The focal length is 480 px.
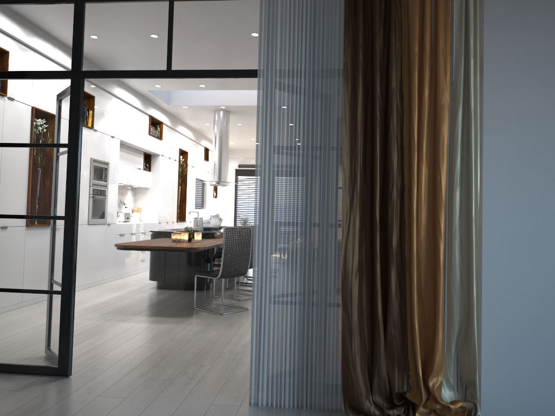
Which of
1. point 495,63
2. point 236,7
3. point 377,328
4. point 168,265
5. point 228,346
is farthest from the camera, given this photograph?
point 168,265

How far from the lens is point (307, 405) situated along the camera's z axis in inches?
114

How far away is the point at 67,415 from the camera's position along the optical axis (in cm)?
270

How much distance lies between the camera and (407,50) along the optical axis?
2908 millimetres

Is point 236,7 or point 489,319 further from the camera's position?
point 236,7

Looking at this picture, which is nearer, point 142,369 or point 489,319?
point 489,319

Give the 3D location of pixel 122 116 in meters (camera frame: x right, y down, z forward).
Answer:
(-2.67, -1.35, 8.26)

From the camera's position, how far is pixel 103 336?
4448 mm

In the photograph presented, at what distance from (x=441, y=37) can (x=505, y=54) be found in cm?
42

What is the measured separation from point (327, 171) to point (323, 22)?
3.10 ft

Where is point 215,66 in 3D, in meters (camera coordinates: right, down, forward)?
(-0.43, -0.89, 3.33)

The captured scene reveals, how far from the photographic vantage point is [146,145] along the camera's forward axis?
9365 millimetres

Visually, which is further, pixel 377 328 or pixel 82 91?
pixel 82 91

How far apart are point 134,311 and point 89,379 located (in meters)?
2.32

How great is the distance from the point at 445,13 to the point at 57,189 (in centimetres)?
282

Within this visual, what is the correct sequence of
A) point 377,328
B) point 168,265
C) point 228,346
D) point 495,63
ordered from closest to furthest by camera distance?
point 377,328
point 495,63
point 228,346
point 168,265

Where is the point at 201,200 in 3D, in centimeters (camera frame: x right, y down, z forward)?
(-218, 15, 1386)

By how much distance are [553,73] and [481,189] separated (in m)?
0.81

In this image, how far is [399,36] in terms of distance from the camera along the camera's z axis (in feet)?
9.52

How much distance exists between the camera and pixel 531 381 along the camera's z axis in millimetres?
2807

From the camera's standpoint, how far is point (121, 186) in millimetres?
9507

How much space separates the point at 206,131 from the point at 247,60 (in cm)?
958

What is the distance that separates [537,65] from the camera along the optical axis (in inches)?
114
